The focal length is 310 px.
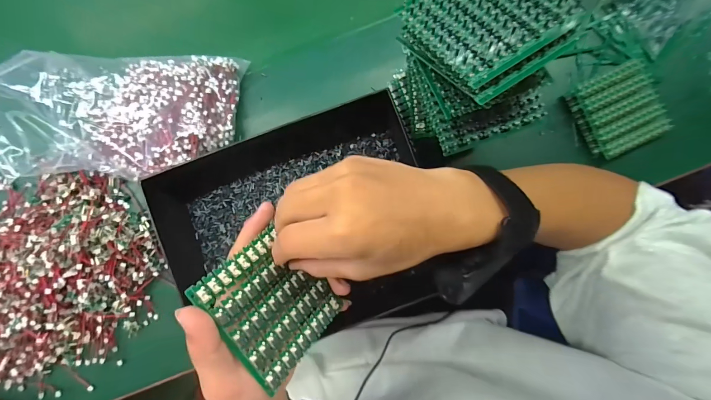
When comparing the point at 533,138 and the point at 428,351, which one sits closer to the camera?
the point at 533,138

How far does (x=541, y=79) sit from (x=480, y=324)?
0.941 ft

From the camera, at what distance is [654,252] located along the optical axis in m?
0.23

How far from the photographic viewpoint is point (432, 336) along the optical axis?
1.403 feet

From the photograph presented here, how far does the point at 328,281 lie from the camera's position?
0.25 m

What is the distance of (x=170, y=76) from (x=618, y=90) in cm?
47.6

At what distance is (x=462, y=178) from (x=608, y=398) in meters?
0.18

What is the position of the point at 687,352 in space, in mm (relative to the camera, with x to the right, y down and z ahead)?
(194, 89, 183)

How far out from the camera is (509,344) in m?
0.33

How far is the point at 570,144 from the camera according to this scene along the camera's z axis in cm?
36.6

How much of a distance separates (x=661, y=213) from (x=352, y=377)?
414mm

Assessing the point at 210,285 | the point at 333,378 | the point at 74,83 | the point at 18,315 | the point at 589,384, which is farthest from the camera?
the point at 333,378

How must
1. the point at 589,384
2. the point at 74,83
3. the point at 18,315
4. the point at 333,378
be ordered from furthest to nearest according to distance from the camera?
1. the point at 333,378
2. the point at 18,315
3. the point at 74,83
4. the point at 589,384

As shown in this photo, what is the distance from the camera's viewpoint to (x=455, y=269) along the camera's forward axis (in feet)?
0.75

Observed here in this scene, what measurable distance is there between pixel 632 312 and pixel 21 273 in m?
0.54

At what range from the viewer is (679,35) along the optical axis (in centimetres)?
36.7

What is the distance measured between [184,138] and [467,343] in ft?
1.29

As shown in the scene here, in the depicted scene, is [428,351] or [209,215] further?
[428,351]

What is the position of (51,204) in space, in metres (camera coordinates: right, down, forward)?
(-0.335, 0.005, 0.344)

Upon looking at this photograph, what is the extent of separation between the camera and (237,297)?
199 millimetres

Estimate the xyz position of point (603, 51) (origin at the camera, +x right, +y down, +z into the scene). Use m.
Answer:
(0.288, -0.172, 0.364)

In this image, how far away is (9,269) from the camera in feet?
1.05

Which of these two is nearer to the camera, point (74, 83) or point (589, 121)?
point (74, 83)
